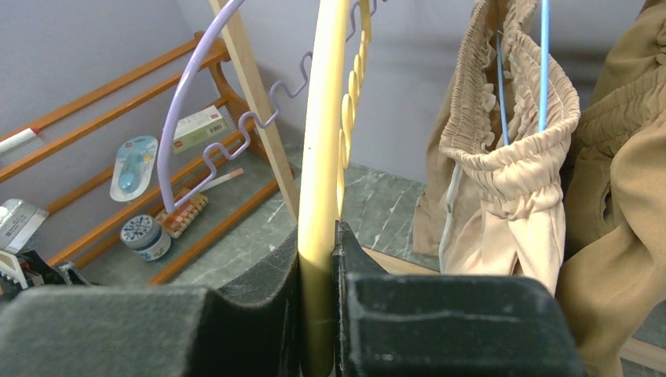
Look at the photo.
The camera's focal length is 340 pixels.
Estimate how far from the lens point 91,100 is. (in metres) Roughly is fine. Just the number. 0.56
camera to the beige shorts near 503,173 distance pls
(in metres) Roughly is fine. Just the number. 0.18
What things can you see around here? There are beige garments, plastic hangers, a wooden rack holding a jar and some small packages, and dark gripper fingers.
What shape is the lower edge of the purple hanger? Wavy, with repeated curves
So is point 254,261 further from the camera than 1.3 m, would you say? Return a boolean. False
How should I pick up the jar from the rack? Grip it gently around its sides and lift it straight up, keeping it upright and clear of the wooden bars.
